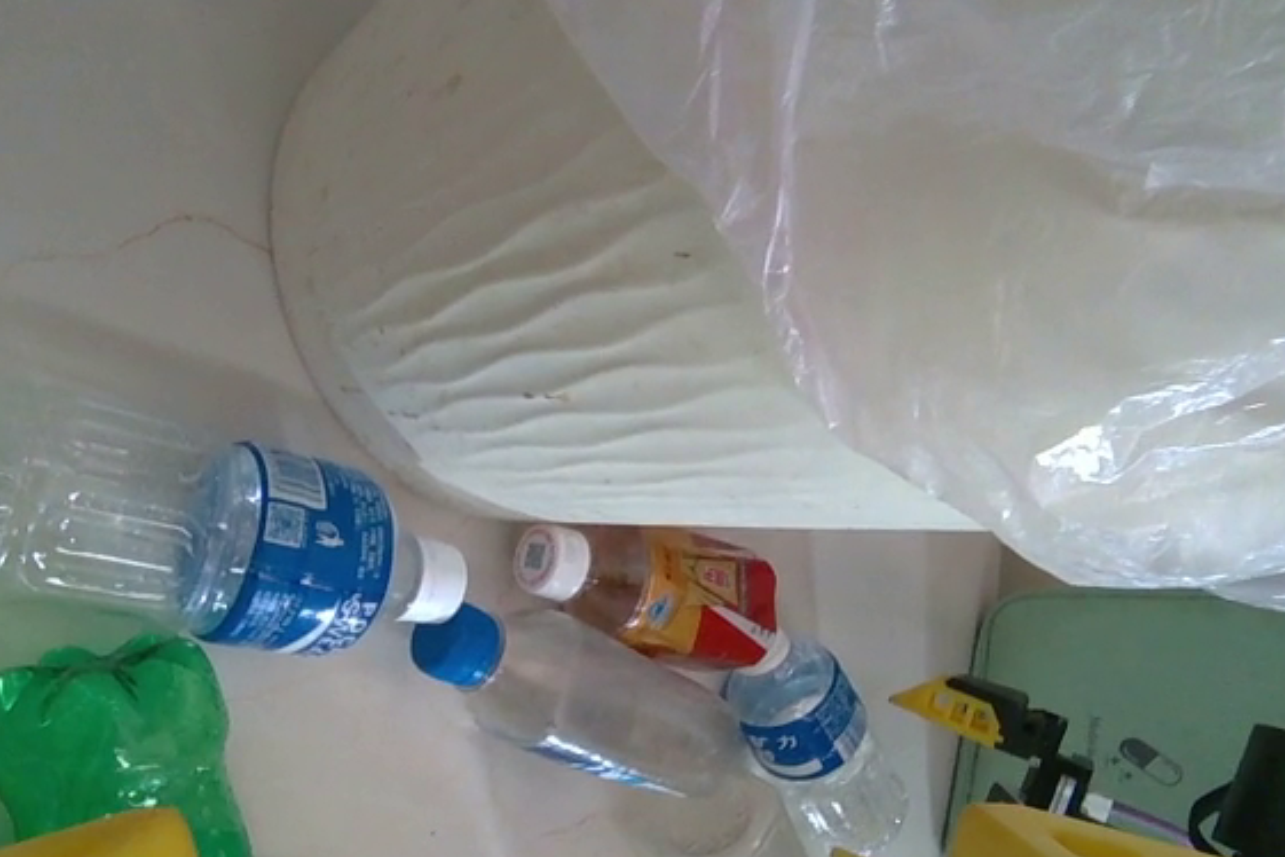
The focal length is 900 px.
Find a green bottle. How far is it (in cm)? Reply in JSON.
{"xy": [88, 736], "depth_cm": 23.0}
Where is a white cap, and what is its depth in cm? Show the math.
Pixel: (550, 555)
Edges: (514, 562), (589, 562)
Apparent size = 589 - 514 = 75 px
Real size: about 3.3 cm
Depth = focal length * real size / apparent size = 900 * 3.3 / 75 = 39.6 cm
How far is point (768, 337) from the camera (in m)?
0.19
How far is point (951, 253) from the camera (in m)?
0.14
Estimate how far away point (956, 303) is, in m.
0.14
